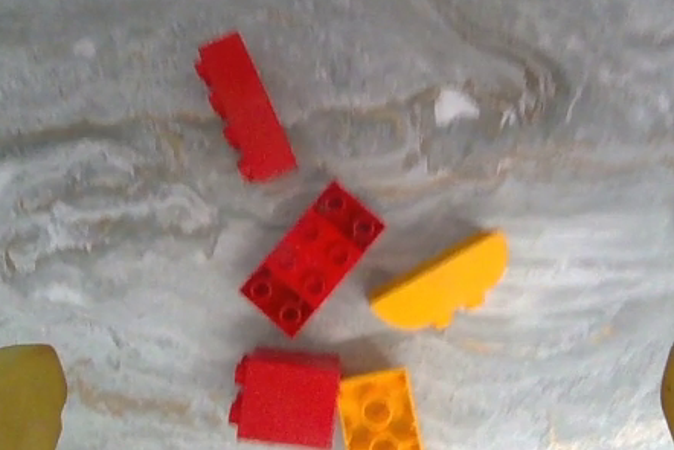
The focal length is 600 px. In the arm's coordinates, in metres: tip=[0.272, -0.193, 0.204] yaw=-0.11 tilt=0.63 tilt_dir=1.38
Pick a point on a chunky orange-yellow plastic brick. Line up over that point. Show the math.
Chunky orange-yellow plastic brick: at (377, 409)
Where the gripper would land: (337, 299)
Gap right in the image ≈ 0.017 m
Gap up in the image ≈ -0.045 m
Image right, in the arm's axes = (cos(yaw), sin(yaw)) = (cos(-0.11), sin(-0.11)) = (0.994, -0.110)
Image up, in the arm's axes = (-sin(yaw), cos(yaw)) = (0.110, 0.994)
Move = gap right × image right + gap up × image up = 0.017 × (0.994, -0.110) + (-0.045) × (0.110, 0.994) = (0.012, -0.047) m
Goal = tip + move = (0.272, -0.193) + (0.012, -0.047) = (0.284, -0.240) m
Length of the move = √(0.012² + (-0.047)²) = 0.049 m
Lined up before the move (within 0.02 m)? 0.049 ≥ 0.02, so no
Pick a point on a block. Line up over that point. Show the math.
Block: at (455, 281)
Where the gripper would land: (337, 299)
Gap right in the image ≈ 0.048 m
Gap up in the image ≈ 0.009 m
Image right, in the arm's axes = (cos(yaw), sin(yaw)) = (cos(-0.11), sin(-0.11)) = (0.994, -0.110)
Image up, in the arm's axes = (-sin(yaw), cos(yaw)) = (0.110, 0.994)
Move = gap right × image right + gap up × image up = 0.048 × (0.994, -0.110) + 0.009 × (0.110, 0.994) = (0.049, 0.004) m
Goal = tip + move = (0.272, -0.193) + (0.049, 0.004) = (0.321, -0.189) m
Length of the move = √(0.049² + 0.004²) = 0.049 m
Lined up before the move (within 0.02 m)? 0.049 ≥ 0.02, so no
